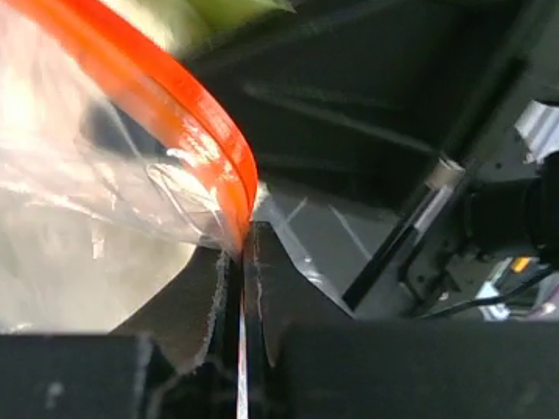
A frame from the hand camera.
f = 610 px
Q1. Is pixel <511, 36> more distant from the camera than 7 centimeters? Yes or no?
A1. Yes

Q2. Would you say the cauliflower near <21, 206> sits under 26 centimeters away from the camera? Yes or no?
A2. Yes

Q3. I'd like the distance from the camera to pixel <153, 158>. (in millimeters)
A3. Roughly 117 millimeters

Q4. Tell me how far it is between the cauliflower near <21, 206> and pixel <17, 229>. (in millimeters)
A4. Roughly 6 millimeters

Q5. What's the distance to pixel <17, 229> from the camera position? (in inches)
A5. Roughly 5.2 inches

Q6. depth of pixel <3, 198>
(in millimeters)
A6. Roughly 129 millimeters

